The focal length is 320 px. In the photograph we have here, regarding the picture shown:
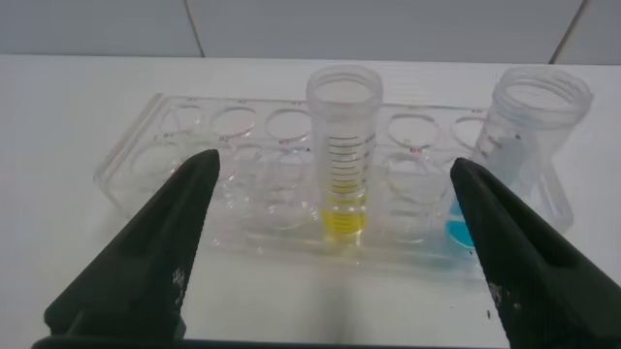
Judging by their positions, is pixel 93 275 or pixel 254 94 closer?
pixel 93 275

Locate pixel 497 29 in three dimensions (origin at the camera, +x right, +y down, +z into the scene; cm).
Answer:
(19.2, -15.1, 31.7)

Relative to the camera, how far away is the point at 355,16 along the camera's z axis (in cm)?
33.1

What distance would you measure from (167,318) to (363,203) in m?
0.12

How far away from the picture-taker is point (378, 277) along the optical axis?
0.20 metres

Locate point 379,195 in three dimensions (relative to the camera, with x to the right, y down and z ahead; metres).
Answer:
(0.044, 0.011, 0.192)

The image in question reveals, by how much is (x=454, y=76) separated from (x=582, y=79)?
4.87 inches

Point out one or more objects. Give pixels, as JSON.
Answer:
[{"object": "clear rack", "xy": [146, 170]}]

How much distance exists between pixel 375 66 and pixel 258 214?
0.768 feet

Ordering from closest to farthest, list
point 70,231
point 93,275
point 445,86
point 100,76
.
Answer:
point 93,275 < point 70,231 < point 445,86 < point 100,76

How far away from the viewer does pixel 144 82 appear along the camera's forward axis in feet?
1.21

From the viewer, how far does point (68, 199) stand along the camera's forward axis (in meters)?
0.26

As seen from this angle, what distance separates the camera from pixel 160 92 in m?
0.35

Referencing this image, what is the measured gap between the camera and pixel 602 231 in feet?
0.69

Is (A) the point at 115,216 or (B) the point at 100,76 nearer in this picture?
(A) the point at 115,216

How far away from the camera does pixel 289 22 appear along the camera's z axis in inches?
13.67

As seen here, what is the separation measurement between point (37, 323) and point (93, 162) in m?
0.14

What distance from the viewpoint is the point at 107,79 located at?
0.38m
